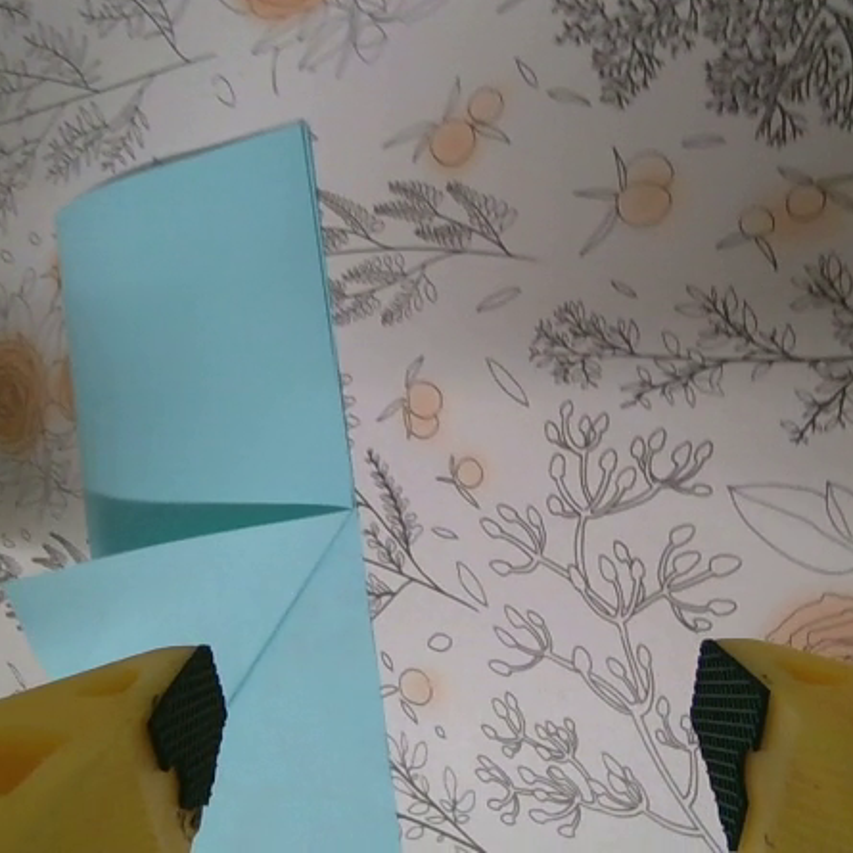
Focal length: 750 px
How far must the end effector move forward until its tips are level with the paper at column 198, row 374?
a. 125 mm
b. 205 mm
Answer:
a
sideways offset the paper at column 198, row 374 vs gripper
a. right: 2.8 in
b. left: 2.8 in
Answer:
b
